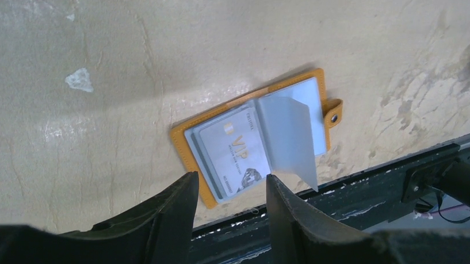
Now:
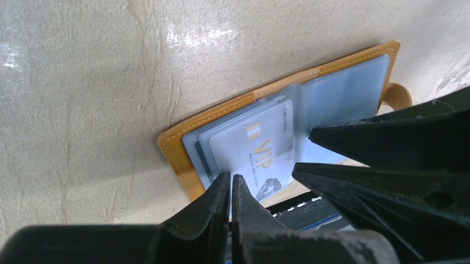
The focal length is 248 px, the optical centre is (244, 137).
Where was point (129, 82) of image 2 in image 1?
[148, 108]
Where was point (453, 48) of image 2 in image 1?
[377, 74]
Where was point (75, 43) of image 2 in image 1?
[123, 90]
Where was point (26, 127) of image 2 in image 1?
[98, 134]
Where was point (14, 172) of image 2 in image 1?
[89, 161]
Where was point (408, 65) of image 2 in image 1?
[341, 89]
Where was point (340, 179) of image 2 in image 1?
moved
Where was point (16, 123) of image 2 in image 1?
[94, 131]
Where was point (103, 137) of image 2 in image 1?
[135, 141]
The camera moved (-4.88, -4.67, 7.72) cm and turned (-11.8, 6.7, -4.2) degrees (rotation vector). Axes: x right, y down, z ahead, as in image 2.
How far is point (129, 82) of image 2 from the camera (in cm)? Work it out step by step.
Same point in image 1: (148, 108)
Lens distortion: small
Without the rotation = (148, 108) rotated by (11.8, -6.7, 4.2) degrees = (111, 42)
Parallax in y = 42 - 82 = -40 px
Pixels from centre = 42 - 137 = -95 px
Depth = (focal length × move down - pixels from centre × move ahead) / parallax = (248 × (-4.67) - (-95) × 7.72) / (-40) = (-1158.16 - (-733.4)) / (-40) = -424.76 / (-40) = 10.6 cm
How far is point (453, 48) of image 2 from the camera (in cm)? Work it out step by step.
Same point in image 1: (377, 74)
Lens distortion: small
Without the rotation = (377, 74) rotated by (11.8, -6.7, 4.2) degrees = (356, 31)
Parallax in x = 356 - 453 = -97 px
Pixels from centre = 356 - 244 = 112 px
Depth = (focal length × move right - pixels from centre × move ahead) / parallax = (248 × (-4.88) - 112 × 7.72) / (-97) = (-1210.24 - 864.64) / (-97) = -2074.88 / (-97) = 21.4 cm
